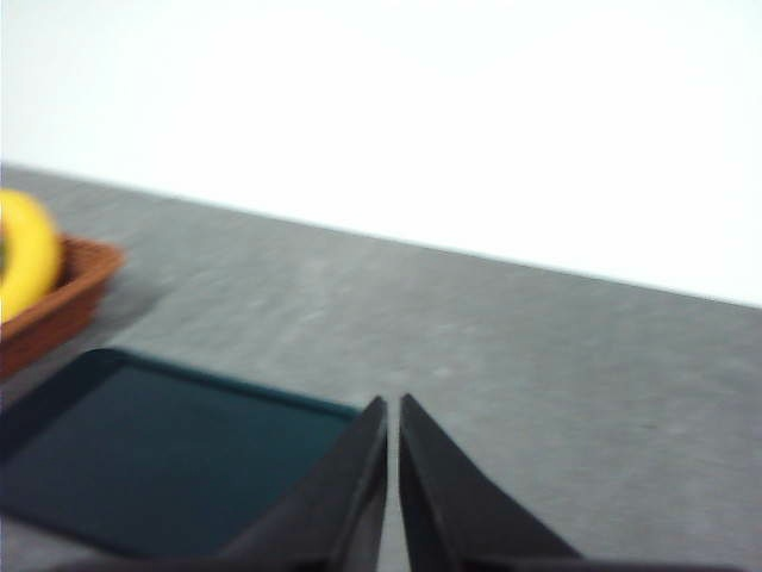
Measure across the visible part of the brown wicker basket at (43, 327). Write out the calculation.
Physical span: about 14.0 cm
Edge pixels: (12, 372), (100, 243)
Span in pixels = sqrt((100 - 12)^2 + (372 - 243)^2) = 156 px
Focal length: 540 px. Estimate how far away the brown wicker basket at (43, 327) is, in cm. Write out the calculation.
Distance from the camera = focal length * physical span / span in pixels = 540 * 14.0 / 156 = 48.5 cm
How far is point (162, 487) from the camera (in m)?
0.36
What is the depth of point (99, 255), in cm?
52.3
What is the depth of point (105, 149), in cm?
81.3
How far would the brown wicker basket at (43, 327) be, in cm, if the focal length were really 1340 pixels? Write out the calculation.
Distance from the camera = focal length * physical span / span in pixels = 1340 * 14.0 / 156 = 120.3 cm
